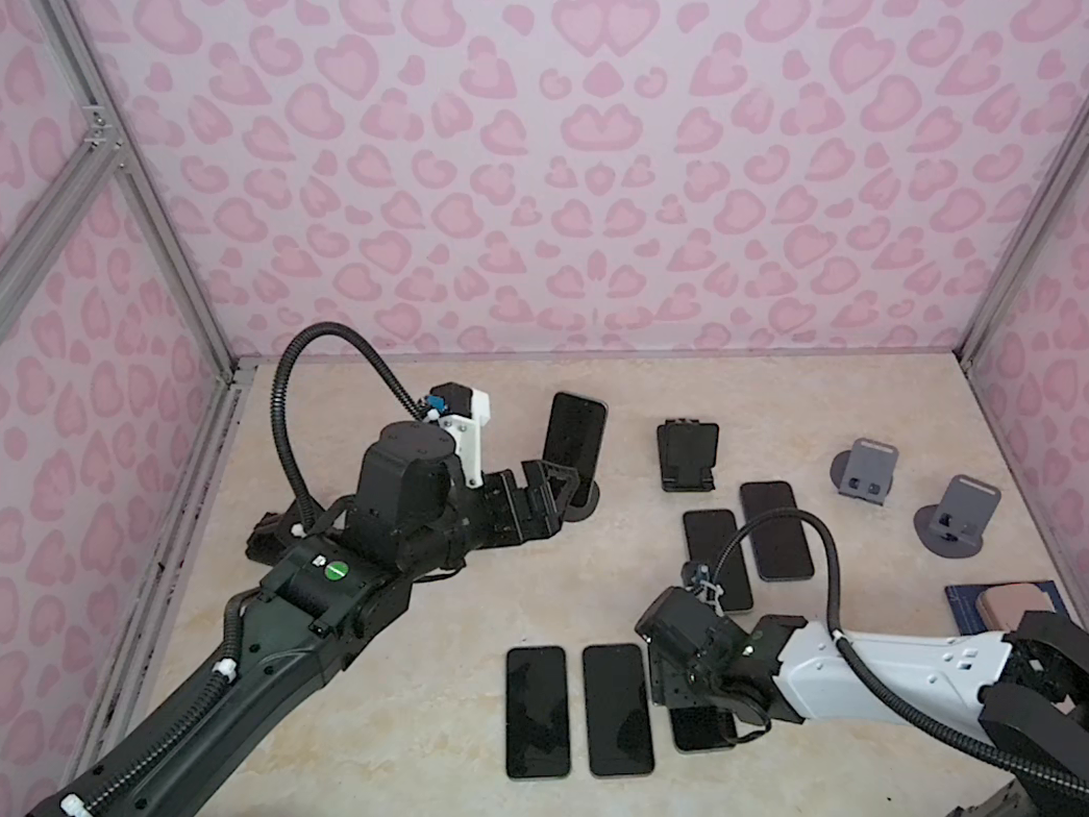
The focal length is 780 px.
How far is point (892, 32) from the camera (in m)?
0.900
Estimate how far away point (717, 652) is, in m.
0.701
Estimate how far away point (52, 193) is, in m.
0.847
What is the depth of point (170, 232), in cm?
105.8
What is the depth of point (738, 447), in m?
1.123
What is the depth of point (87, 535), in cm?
92.7
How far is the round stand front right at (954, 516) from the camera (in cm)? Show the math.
Edges: (938, 555), (971, 477)
Physical size ≈ 11.0 cm
Size in pixels = √((971 - 938)² + (555 - 477)²) = 85 px
Distance from the camera = focal length · physical size / size in pixels = 780 · 11.0 / 85 = 100.9 cm
